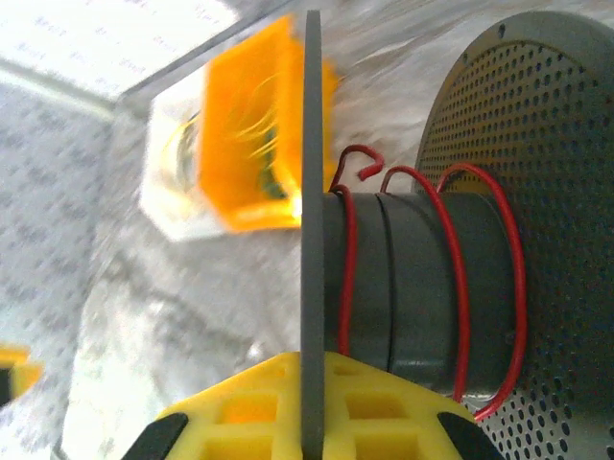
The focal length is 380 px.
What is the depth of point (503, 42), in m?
0.128
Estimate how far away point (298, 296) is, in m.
0.372
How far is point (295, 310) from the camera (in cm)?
37.2
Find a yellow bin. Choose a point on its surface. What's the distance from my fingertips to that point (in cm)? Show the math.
Where the fingertips would meet: pixel (312, 372), depth ≈ 9.3 cm
Yellow bin: pixel (252, 101), depth ≈ 41.7 cm
Forward = object depth − fingertip depth = 41.7 − 9.3 = 32.4 cm
Right of the fingertips ≈ -6.3 cm
Down from the fingertips ≈ -18.0 cm
Total distance = √(forward² + right² + down²) = √(32.4² + (-6.3)² + (-18.0)²) = 37.6 cm
